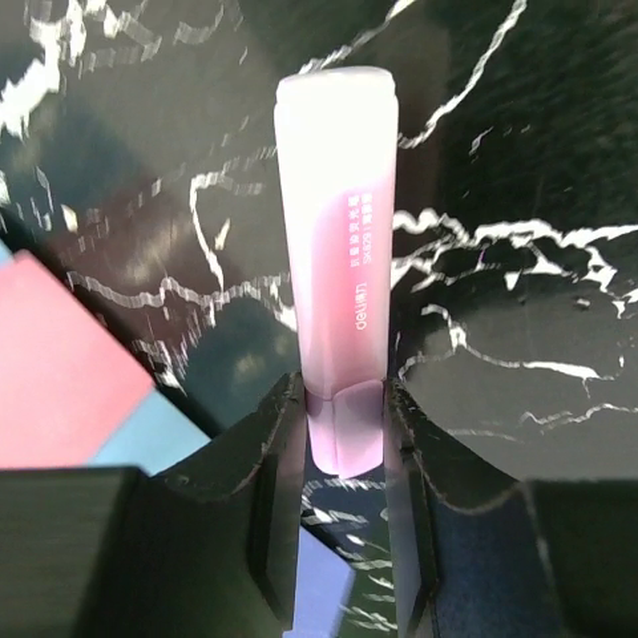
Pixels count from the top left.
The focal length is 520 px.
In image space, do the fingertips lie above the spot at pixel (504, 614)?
yes
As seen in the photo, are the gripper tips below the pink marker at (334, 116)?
yes
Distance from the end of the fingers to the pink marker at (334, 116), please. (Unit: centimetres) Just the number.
8.1
